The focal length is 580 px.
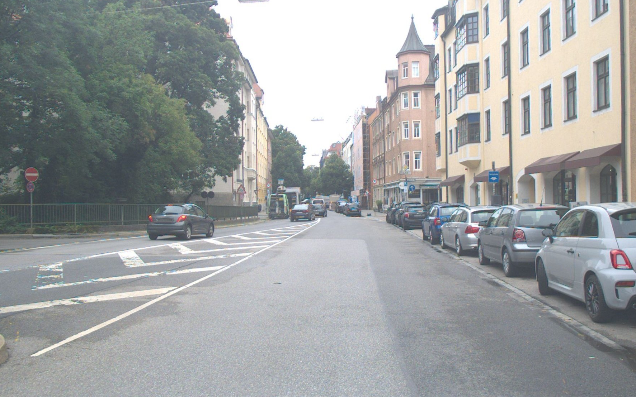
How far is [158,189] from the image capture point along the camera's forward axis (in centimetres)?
4017

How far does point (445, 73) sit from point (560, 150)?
2407 cm

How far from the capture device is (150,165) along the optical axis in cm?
4174

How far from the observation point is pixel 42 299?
9.05 m

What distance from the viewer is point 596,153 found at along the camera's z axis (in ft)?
69.2

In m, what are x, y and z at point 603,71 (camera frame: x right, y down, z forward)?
(11.12, -4.73, 22.45)

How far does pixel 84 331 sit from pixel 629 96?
19.4 metres

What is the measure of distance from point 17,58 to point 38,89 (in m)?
1.44

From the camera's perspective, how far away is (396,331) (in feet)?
23.0

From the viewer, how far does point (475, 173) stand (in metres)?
39.9

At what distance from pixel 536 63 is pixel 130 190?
25.8 metres

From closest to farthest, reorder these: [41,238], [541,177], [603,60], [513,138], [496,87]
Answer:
[603,60], [41,238], [541,177], [513,138], [496,87]

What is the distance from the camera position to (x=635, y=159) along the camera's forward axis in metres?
19.6

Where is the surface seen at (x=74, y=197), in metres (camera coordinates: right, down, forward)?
(-14.42, -0.05, 34.45)

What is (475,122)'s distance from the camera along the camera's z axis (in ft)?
126

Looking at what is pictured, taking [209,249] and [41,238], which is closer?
[209,249]

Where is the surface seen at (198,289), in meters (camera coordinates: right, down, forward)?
(-2.11, 1.52, 10.21)

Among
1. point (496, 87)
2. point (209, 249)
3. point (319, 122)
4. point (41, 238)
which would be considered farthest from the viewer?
point (319, 122)

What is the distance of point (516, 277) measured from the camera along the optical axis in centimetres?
1182

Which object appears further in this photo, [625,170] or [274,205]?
[274,205]

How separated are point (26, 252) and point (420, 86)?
5325 centimetres

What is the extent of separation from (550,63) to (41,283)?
933 inches

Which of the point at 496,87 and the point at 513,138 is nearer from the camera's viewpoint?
the point at 513,138
